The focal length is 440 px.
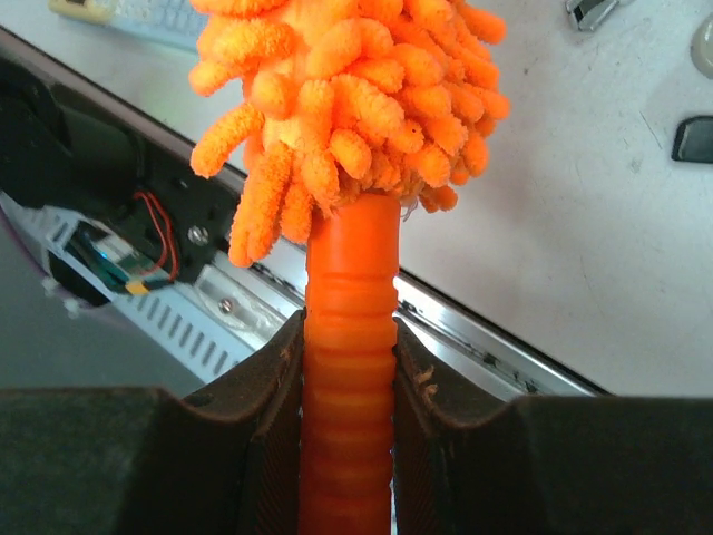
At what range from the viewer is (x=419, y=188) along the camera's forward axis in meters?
0.117

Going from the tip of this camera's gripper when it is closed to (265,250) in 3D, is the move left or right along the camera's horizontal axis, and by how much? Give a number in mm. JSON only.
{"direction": "left", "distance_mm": 19}

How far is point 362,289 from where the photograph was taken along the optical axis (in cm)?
11.0

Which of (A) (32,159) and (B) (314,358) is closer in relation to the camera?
(B) (314,358)

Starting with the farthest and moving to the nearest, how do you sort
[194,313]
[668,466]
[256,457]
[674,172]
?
[194,313]
[674,172]
[256,457]
[668,466]

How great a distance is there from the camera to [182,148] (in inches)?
12.06

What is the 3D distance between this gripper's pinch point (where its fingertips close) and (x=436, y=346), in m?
0.107

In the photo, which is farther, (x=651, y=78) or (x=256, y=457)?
(x=651, y=78)

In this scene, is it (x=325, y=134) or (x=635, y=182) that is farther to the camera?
(x=635, y=182)

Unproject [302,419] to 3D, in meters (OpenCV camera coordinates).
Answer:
(-0.013, 0.036, 0.108)

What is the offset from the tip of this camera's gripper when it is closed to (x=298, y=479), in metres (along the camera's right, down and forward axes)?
(-0.012, 0.032, -0.045)

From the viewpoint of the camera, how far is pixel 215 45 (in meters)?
0.096

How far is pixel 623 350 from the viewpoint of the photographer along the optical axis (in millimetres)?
214

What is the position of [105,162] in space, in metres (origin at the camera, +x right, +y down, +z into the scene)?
(-0.155, -0.068, 0.271)

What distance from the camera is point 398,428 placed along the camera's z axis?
0.097 m

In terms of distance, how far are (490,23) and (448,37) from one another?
0.076 feet

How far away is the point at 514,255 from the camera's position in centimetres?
23.2

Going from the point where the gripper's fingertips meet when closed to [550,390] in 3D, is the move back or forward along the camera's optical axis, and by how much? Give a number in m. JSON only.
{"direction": "forward", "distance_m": 0.074}

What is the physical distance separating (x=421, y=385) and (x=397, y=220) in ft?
0.151

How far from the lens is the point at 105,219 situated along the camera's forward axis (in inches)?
12.00

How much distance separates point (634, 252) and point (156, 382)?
0.987 ft

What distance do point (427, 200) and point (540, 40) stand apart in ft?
0.546

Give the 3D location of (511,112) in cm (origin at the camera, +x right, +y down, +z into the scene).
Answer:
(8.4, -8.6, 23.6)

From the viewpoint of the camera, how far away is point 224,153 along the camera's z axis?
102mm

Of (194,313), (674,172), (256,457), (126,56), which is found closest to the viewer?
(256,457)

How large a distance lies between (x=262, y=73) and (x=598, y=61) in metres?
0.201
